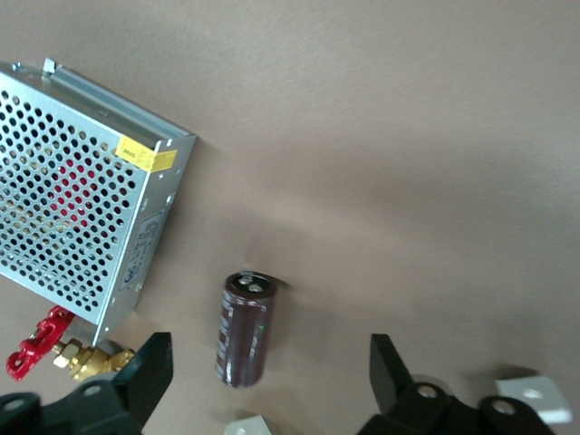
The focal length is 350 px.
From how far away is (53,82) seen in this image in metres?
0.182

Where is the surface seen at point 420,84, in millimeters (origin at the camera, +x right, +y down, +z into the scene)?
(61, -65, 166)

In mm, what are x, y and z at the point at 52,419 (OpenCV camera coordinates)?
(-69, 57, 100)

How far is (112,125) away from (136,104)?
36 millimetres

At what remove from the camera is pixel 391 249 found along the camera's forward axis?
7.54 inches

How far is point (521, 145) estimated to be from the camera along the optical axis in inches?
6.52

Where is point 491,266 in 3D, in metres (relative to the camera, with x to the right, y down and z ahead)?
(0.105, 0.024, 0.184)

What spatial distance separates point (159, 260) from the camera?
0.222 m

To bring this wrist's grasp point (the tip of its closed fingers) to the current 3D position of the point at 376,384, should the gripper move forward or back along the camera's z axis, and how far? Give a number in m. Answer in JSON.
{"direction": "back", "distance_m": 0.025}

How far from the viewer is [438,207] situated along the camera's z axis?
0.592 ft

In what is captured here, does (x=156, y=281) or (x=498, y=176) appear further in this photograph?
(x=156, y=281)

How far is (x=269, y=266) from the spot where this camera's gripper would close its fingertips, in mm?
57

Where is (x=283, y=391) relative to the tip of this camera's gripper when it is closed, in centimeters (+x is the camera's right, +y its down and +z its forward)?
(0.4, 5.1, 6.8)

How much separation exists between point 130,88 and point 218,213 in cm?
8.4

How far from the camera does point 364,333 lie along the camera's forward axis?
0.686ft

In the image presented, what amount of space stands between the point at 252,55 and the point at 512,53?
12.1 cm

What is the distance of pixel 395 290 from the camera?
198 millimetres

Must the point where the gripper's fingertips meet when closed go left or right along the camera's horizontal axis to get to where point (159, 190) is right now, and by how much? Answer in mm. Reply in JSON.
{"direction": "left", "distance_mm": 59}

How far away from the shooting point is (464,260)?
0.186 meters

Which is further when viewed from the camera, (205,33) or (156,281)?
(156,281)

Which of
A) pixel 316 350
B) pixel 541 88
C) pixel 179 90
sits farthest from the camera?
pixel 316 350

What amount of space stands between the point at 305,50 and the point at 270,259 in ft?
0.373

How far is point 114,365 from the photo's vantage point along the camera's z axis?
0.239m

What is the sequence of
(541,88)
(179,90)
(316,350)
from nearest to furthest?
1. (541,88)
2. (179,90)
3. (316,350)

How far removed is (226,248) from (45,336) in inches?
4.94

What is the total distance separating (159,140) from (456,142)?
5.55 inches

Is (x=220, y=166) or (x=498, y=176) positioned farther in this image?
(x=220, y=166)
